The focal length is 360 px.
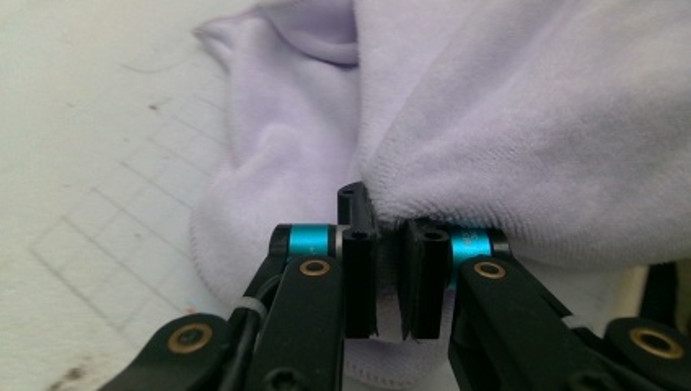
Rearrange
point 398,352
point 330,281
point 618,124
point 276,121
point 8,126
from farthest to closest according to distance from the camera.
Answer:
point 8,126, point 276,121, point 398,352, point 618,124, point 330,281

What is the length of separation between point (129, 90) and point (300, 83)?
115 mm

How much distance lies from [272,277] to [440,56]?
9.3 cm

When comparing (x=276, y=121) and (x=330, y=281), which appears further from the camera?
(x=276, y=121)

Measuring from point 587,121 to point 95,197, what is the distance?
0.719 feet

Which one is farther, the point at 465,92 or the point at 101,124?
the point at 101,124

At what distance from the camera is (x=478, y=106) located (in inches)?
4.20

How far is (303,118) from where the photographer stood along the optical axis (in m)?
0.196

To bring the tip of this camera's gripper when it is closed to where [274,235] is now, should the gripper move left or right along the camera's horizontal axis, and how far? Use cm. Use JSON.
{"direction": "left", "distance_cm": 2.7}

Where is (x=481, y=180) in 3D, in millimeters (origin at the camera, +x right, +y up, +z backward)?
(35, 4, -90)

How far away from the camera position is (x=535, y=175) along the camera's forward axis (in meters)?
0.092

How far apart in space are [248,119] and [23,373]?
0.147 metres

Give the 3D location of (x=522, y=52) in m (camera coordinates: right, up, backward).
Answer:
(0.059, 0.048, -0.117)

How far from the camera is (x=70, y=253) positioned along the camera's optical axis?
0.560 ft

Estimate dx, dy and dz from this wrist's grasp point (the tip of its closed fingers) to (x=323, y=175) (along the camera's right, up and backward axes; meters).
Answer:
(-0.021, 0.018, -0.063)

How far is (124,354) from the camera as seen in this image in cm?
14.6

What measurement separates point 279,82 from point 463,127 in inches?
5.57

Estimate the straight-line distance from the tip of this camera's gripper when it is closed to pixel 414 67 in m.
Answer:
0.062

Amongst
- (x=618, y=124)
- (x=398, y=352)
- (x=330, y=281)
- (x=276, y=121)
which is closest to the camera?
(x=330, y=281)

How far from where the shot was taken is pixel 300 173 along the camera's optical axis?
0.574ft

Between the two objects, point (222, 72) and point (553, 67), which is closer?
point (553, 67)

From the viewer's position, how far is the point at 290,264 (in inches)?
2.86

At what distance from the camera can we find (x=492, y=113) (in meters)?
0.101

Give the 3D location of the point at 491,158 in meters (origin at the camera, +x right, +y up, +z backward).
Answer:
(0.038, 0.010, -0.093)

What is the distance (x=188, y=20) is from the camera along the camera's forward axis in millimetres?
264

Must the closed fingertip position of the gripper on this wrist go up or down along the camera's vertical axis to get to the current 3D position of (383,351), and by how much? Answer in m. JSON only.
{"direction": "down", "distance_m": 0.042}

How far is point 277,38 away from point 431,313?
0.663 ft
